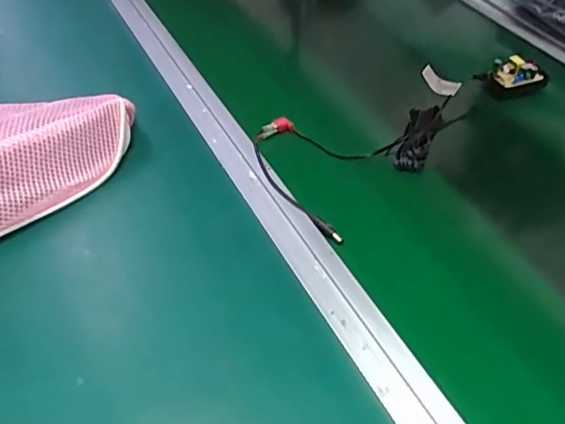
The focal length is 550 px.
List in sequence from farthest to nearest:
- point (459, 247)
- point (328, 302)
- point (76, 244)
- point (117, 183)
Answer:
point (459, 247)
point (117, 183)
point (76, 244)
point (328, 302)

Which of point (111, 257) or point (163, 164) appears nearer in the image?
point (111, 257)

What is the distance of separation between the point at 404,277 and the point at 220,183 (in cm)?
73.4

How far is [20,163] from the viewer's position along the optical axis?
1.499 feet

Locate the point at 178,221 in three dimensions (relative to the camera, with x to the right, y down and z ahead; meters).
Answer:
(-0.089, 0.009, 0.471)

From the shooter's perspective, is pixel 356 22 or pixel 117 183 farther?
pixel 356 22

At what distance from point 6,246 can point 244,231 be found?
19.9 cm

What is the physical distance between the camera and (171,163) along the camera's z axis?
511 mm

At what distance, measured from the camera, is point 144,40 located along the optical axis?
0.780 meters

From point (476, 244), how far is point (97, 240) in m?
0.920

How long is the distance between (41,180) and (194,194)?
0.129 meters

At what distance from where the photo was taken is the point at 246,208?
0.462 m

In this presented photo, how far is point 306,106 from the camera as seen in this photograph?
1431mm

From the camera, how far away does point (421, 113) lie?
0.574 m

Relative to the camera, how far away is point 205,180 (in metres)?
0.490

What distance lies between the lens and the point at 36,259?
451 millimetres

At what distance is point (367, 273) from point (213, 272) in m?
0.726

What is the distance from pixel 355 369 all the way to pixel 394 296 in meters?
0.786

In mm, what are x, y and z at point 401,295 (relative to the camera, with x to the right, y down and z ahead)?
(248, 175, 1143)

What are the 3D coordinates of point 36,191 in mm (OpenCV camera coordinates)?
(-209, -17, 466)

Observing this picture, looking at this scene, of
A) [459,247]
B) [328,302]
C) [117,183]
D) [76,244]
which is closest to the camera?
[328,302]

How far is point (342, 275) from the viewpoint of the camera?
44.2cm

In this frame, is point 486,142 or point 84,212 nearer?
point 84,212
